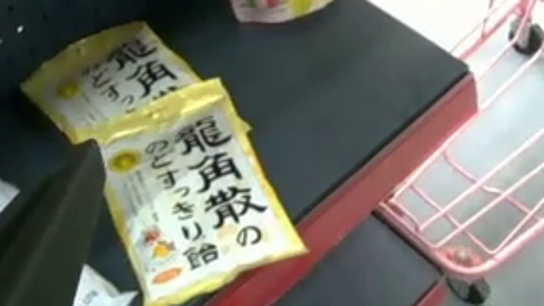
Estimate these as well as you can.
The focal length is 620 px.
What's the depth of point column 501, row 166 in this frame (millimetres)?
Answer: I'd say 1116 mm.
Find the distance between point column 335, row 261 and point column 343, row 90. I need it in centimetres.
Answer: I'd say 40.2 cm.
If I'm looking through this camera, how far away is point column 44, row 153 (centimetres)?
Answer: Around 55.8 cm.
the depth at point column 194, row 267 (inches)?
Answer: Roughly 18.2 in.
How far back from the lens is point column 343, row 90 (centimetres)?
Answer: Approximately 58.7 cm.
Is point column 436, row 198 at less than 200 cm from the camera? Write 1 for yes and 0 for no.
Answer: 1
